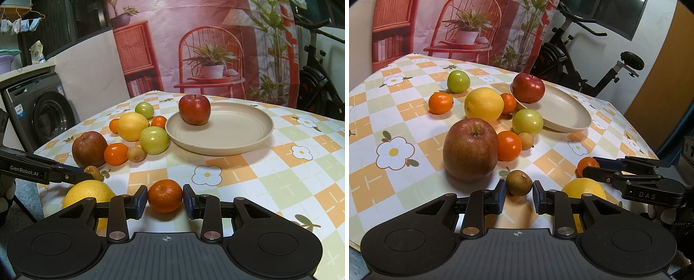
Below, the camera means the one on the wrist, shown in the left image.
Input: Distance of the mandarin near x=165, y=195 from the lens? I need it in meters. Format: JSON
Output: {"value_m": 0.136}
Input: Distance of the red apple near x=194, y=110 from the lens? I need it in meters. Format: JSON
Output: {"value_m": 0.285}
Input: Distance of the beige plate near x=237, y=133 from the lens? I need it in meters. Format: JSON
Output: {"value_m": 0.262}
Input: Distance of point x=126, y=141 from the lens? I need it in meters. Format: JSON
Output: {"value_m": 0.322}
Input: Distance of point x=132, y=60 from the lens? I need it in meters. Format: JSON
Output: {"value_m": 0.810}
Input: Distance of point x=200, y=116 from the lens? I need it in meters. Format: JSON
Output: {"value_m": 0.288}
